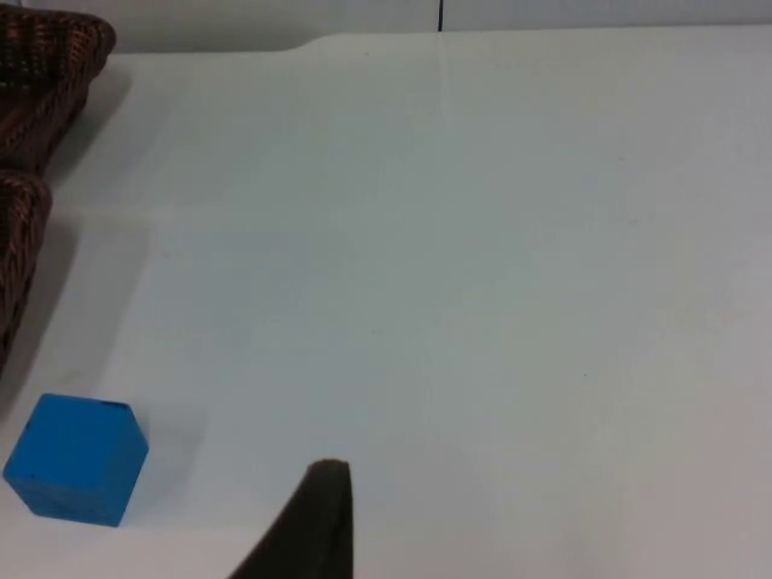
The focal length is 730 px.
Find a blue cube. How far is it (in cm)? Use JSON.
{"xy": [79, 455], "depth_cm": 37.9}
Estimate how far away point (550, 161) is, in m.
0.600
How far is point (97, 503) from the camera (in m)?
0.384
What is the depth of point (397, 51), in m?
0.702
